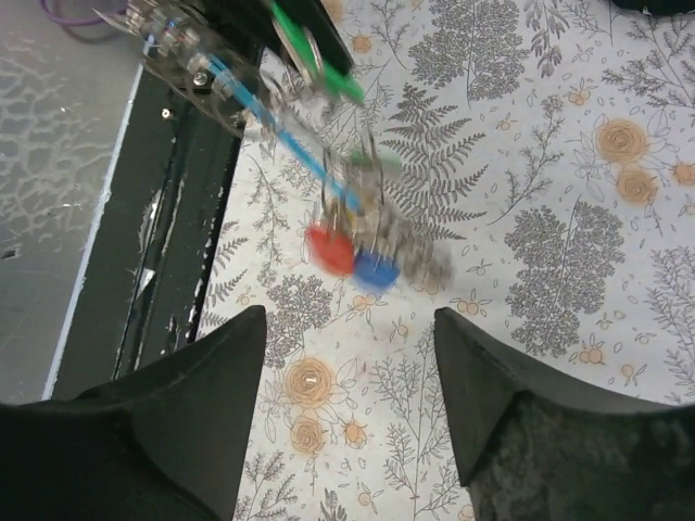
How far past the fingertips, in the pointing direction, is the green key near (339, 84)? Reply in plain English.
That'd be 38 mm.
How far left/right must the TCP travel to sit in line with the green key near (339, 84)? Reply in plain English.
About 3 mm to the left.
